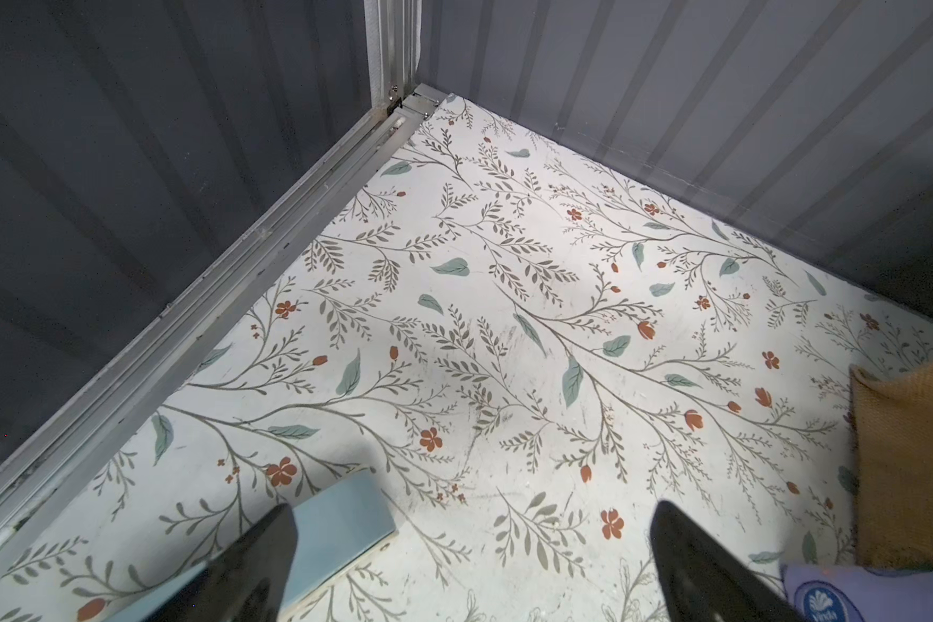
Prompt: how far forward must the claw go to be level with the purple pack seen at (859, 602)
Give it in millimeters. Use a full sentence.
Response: Along where the gripper points, the separation between its tips and the purple pack seen at (859, 602) is 45 mm.

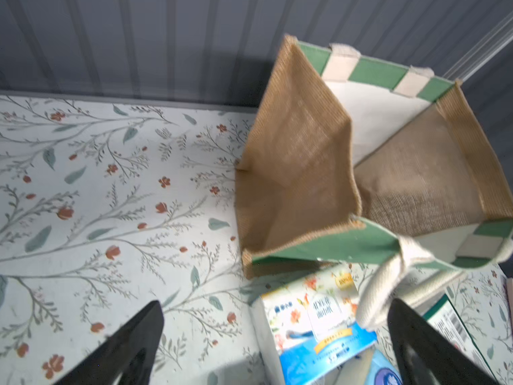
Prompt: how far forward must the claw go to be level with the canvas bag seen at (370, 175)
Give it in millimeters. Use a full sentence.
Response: Along where the gripper points, the separation between its tips and the canvas bag seen at (370, 175) is 278 mm.

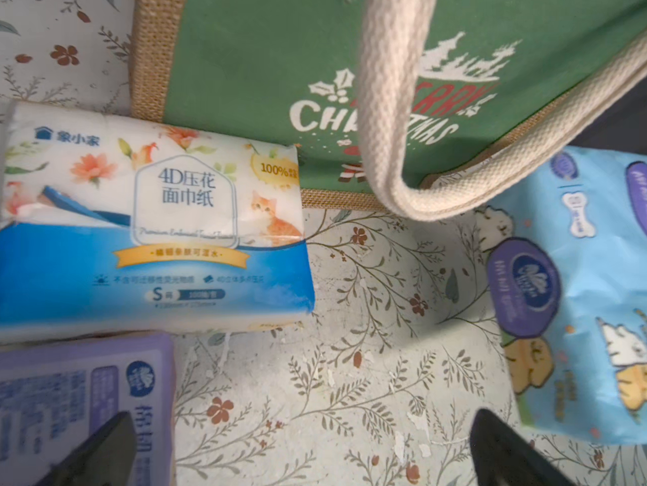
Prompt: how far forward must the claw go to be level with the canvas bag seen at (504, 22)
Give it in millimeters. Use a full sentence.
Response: Along where the gripper points, the separation between its tips and the canvas bag seen at (504, 22) is 81 mm.

